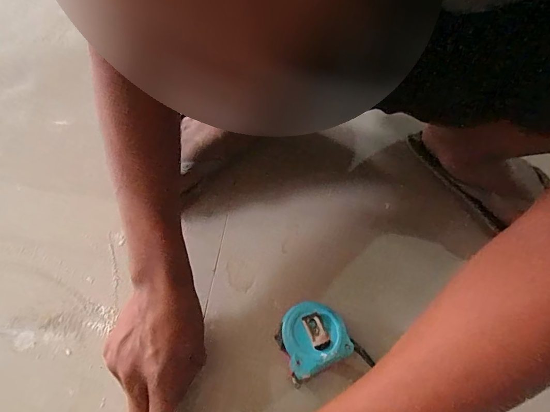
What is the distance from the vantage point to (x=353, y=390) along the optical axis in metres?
0.280

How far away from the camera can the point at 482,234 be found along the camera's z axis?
48.0 centimetres

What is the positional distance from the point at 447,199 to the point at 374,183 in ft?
0.313

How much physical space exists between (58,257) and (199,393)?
22.2 cm

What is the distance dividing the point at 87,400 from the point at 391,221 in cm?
39.3

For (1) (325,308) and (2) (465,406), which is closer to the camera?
(2) (465,406)

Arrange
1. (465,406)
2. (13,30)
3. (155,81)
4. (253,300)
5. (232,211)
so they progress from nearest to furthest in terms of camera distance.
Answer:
(465,406)
(155,81)
(253,300)
(232,211)
(13,30)

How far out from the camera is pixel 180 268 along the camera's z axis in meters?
0.350

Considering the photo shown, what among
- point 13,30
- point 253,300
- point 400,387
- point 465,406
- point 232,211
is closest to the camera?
point 465,406

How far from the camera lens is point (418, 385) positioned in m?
0.242

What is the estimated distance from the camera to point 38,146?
500mm

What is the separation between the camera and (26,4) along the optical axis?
0.698 meters

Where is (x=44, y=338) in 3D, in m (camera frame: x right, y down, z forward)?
(-0.233, 0.134, 0.367)

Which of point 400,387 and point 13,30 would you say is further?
point 13,30

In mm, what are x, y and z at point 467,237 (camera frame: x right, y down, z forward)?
(236, 39, 481)

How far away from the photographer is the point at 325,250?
467 mm

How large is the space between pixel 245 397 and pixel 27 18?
757 millimetres

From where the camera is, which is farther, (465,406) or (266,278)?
(266,278)

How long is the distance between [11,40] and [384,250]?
0.715 m

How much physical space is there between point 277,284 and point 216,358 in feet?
0.341

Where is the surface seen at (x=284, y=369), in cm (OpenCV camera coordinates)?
(0.9, 16.6, 38.5)

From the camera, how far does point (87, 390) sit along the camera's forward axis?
0.346 meters

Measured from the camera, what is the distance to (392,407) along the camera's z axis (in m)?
0.249
